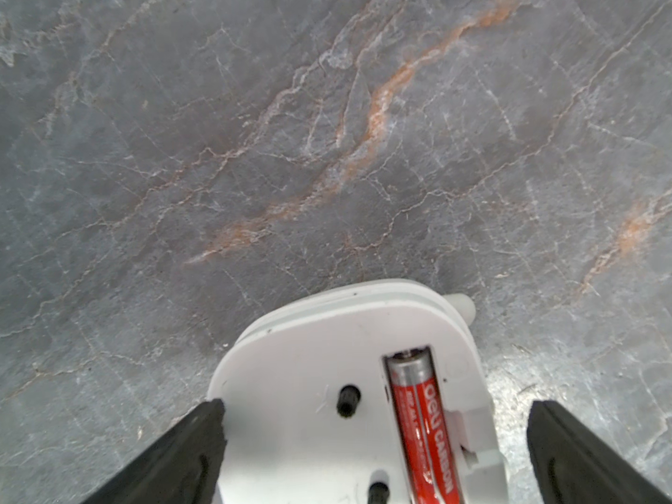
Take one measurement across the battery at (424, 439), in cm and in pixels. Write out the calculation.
True size ≈ 1.3 cm
Edges: (403, 444), (447, 435)
Size in the image = √((447 − 403)² + (444 − 435)²) = 45 px
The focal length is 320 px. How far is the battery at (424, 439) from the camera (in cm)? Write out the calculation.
Distance = focal length × true size / size in the image = 320 × 1.3 / 45 = 9.2 cm
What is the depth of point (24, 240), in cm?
13.9
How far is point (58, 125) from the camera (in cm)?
13.6
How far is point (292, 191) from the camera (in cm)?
13.2
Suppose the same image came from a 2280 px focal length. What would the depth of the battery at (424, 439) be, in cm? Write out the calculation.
Distance = focal length × true size / size in the image = 2280 × 1.3 / 45 = 65.9 cm
